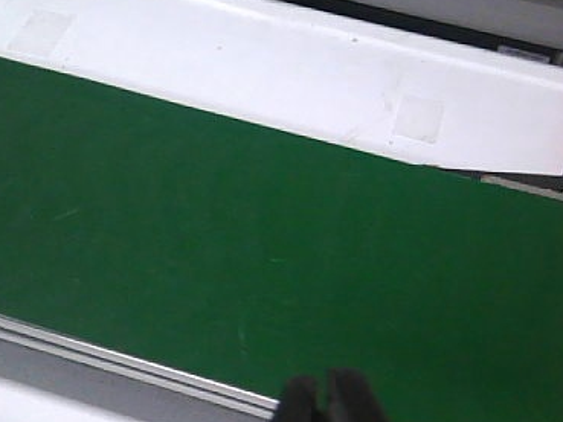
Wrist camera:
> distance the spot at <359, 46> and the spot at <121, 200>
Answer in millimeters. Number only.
256
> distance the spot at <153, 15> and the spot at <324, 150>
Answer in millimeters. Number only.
240
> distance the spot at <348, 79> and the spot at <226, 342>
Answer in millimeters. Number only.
264
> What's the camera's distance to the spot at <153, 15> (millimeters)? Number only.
574
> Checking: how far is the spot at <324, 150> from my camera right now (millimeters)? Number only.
399
